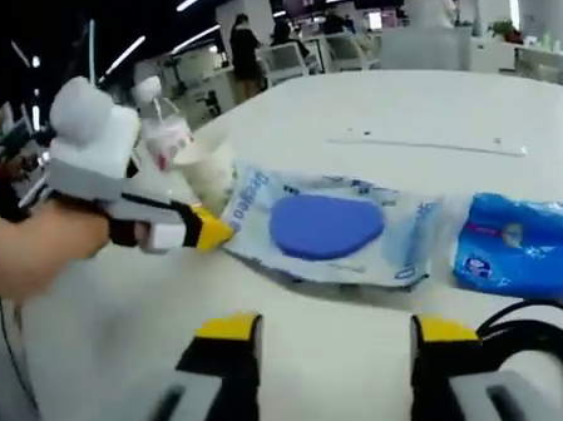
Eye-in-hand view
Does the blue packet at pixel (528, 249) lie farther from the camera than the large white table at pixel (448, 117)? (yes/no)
No.
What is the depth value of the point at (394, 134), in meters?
Approx. 0.34 meters.
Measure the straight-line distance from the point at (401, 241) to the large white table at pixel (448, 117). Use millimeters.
Approx. 309 millimeters.
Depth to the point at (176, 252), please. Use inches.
Approx. 11 inches.
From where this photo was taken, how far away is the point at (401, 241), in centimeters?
Approx. 18 centimeters.
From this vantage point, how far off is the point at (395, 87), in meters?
Approx. 0.56 meters.
